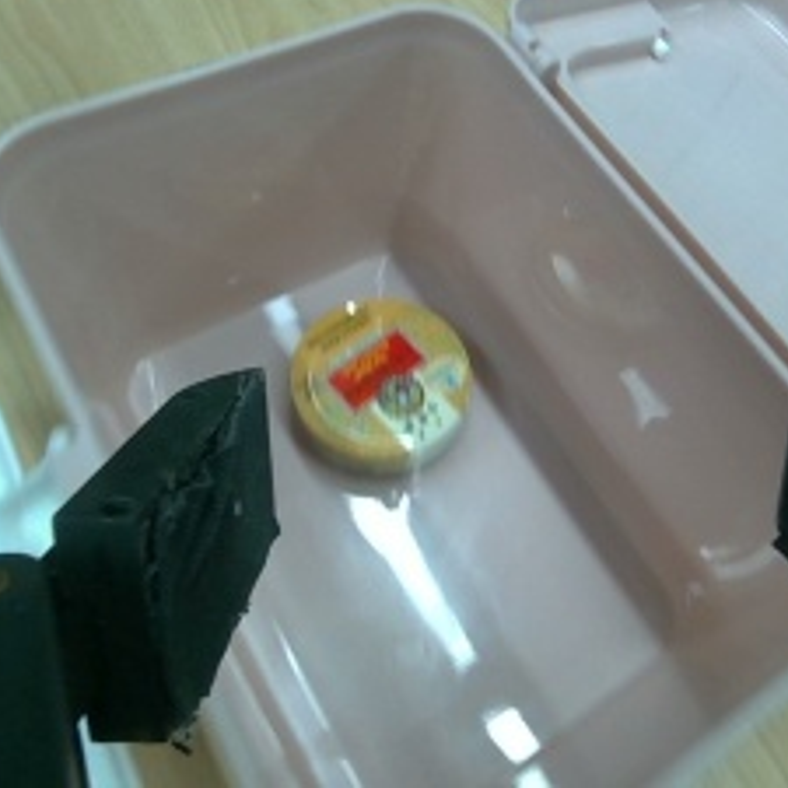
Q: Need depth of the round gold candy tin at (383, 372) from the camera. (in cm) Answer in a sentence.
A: The depth of the round gold candy tin at (383, 372) is 30.1 cm.
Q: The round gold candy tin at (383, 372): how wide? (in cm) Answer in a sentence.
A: The round gold candy tin at (383, 372) is approximately 7.0 cm in width.
